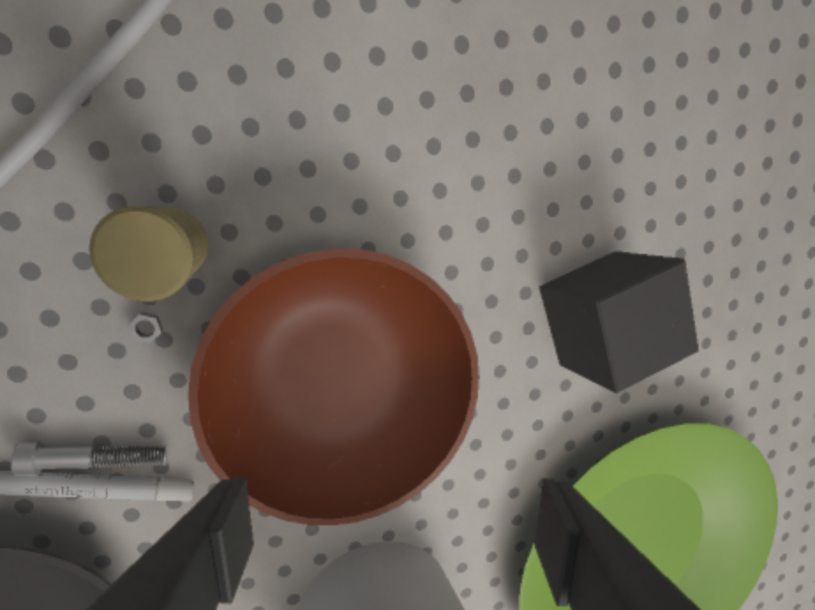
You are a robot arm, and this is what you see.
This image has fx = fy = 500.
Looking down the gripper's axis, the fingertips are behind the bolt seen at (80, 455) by 6.9 cm.
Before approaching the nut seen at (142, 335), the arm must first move 9.3 cm to the left and 1.1 cm up.
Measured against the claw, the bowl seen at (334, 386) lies left.
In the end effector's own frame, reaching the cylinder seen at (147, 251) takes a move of 6.2 cm to the left, 5.0 cm up and 3.8 cm forward.
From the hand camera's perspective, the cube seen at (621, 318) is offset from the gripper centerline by 1.5 cm up.
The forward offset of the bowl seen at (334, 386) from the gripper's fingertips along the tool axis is 10.1 cm.
